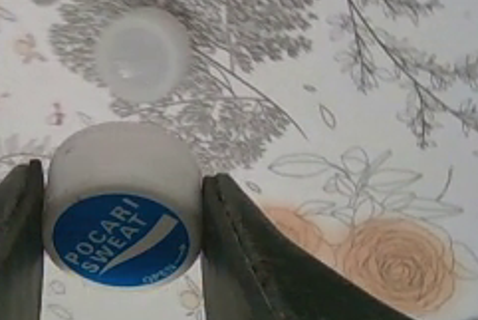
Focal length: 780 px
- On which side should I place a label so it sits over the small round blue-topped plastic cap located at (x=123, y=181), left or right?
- left
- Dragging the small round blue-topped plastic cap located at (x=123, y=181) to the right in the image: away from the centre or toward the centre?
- toward the centre
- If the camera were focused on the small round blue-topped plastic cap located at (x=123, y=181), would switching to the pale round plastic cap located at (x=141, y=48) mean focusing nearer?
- no
